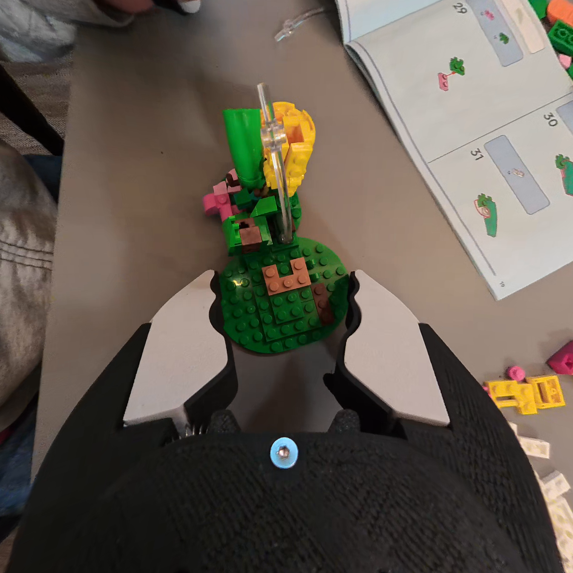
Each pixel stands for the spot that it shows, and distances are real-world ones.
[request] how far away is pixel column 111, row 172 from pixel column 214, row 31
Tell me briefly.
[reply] 4.8 inches or so.
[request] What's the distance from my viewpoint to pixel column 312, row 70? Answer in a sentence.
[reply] That's 6.4 inches.
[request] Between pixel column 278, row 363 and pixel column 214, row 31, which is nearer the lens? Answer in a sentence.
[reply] Pixel column 278, row 363 is closer to the camera.
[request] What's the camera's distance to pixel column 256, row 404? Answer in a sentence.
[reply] I'd say 5.4 inches.
